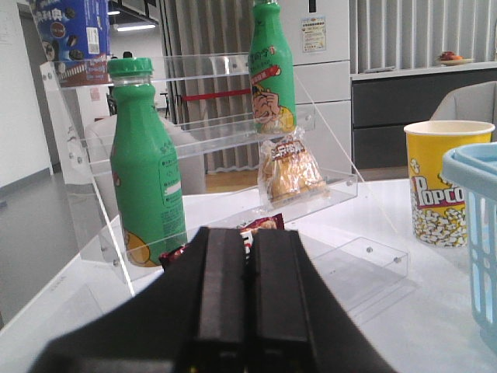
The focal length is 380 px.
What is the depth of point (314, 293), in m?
0.09
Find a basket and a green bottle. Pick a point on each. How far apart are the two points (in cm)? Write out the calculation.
Basket: at (470, 165), depth ≈ 33.9 cm
Green bottle: at (144, 158), depth ≈ 36.4 cm
Difference in the image plane ≈ 29.6 cm
Depth difference = 36.4 - 33.9 = 2.5 cm
Distance = √(difference in the image plane² + depth difference²) = √(29.6² + 2.5²) = 29.7 cm
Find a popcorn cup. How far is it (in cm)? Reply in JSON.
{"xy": [437, 200], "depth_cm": 56.3}
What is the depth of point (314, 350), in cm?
6.8
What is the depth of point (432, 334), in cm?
40.5
